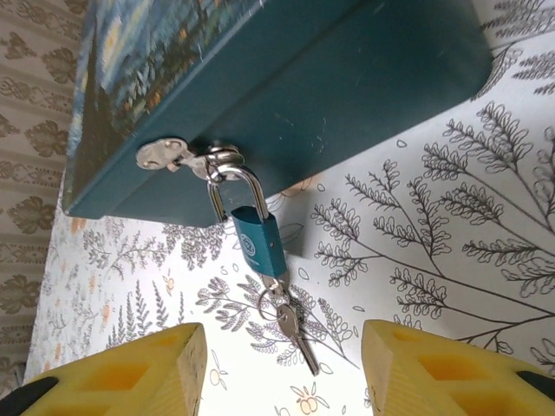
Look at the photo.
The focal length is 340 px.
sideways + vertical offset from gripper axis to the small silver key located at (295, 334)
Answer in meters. right 0.005 meters; down 0.033 meters
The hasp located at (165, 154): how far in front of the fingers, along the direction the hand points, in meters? 0.036 meters
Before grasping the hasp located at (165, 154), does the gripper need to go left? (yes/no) yes
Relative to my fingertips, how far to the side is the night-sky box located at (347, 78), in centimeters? right 1.7 centimeters
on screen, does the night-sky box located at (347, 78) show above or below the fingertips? above
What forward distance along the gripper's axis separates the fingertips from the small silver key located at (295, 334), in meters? 0.034 meters
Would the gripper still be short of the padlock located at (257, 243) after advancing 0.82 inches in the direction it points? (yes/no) yes
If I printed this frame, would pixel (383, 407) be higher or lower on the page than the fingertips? lower
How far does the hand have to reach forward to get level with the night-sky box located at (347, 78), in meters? 0.026 meters
